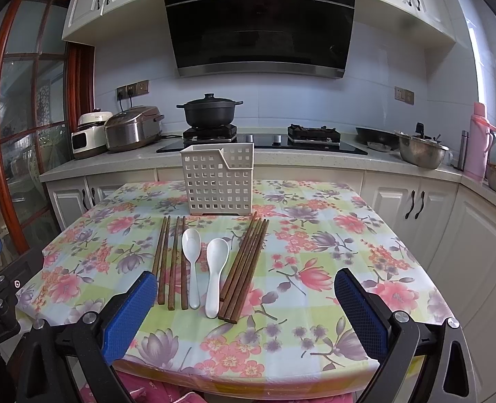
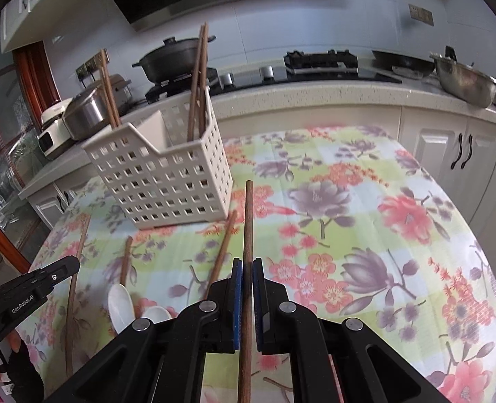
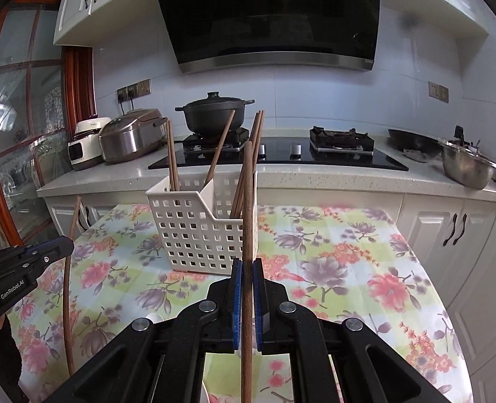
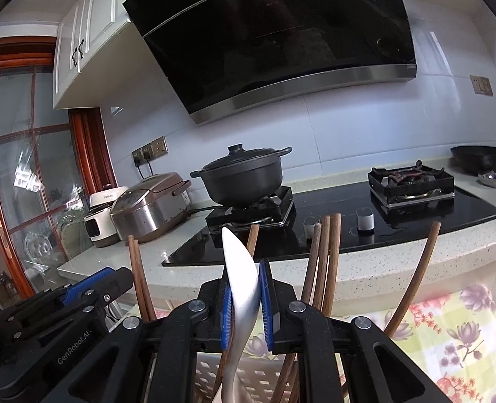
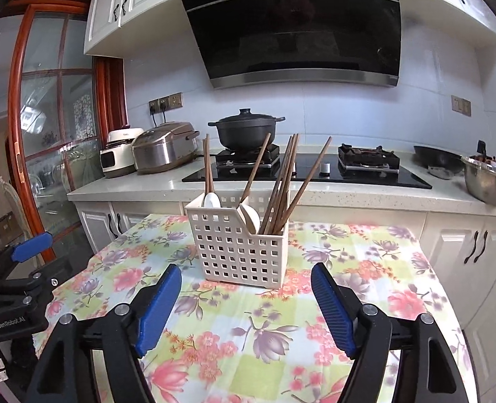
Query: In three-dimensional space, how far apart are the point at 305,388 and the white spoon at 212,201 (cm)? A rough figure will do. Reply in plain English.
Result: Straight-line distance, the point at 305,388 to the white spoon at 212,201: 30cm.
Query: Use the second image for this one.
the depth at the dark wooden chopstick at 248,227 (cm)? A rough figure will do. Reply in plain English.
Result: From the lens, the dark wooden chopstick at 248,227 is about 15cm away.
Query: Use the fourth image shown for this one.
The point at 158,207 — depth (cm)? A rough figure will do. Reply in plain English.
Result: The camera sees the point at 158,207 at a depth of 71cm.
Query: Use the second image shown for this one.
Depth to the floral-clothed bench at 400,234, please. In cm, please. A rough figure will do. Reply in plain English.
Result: Looking through the camera, the floral-clothed bench at 400,234 is about 19cm away.
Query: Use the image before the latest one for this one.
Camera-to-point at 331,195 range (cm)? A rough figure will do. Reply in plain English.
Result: The camera sees the point at 331,195 at a depth of 63cm.
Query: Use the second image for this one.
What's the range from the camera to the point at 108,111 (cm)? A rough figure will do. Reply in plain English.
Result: Judging by eye, the point at 108,111 is 23cm from the camera.
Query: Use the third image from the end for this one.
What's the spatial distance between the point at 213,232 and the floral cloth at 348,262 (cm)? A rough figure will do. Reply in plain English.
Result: The distance separating the point at 213,232 and the floral cloth at 348,262 is roughly 23cm.
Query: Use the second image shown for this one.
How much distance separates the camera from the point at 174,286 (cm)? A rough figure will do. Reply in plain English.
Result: The estimated depth of the point at 174,286 from the camera is 20cm.
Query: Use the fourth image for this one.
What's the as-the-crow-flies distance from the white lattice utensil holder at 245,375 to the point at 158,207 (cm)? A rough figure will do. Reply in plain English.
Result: Measured point to point, the white lattice utensil holder at 245,375 and the point at 158,207 are 67cm apart.
